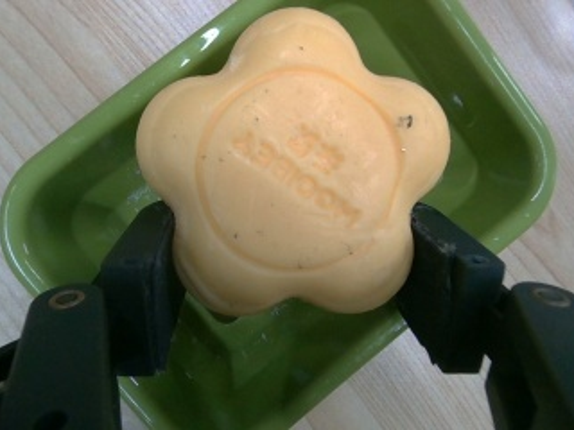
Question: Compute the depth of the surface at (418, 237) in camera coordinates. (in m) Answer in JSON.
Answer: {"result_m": 0.08}

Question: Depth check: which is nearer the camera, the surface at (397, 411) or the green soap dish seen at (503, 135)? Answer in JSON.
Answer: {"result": "green soap dish seen at (503, 135)"}

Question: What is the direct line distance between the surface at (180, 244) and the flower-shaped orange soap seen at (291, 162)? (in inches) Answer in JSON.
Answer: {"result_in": 1}

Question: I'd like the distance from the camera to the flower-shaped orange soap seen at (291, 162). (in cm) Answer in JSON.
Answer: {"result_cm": 7}

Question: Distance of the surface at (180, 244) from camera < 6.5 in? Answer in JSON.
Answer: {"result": true}

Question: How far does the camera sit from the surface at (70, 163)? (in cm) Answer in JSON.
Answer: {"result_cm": 9}

